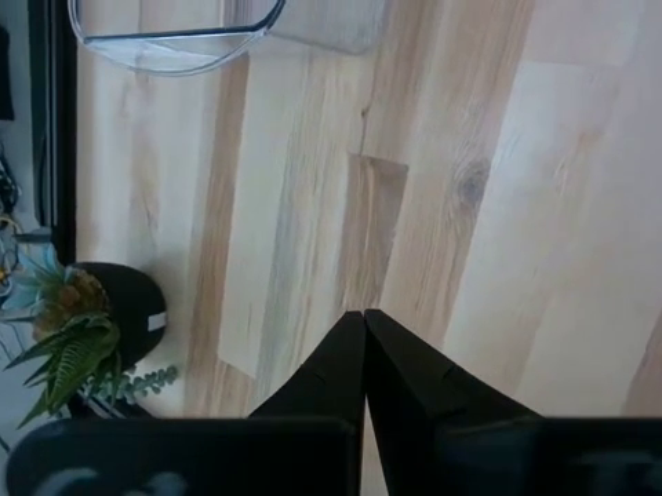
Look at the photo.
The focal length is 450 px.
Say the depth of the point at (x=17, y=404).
115 inches

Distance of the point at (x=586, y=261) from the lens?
8 inches

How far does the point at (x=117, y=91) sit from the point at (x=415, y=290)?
13 inches

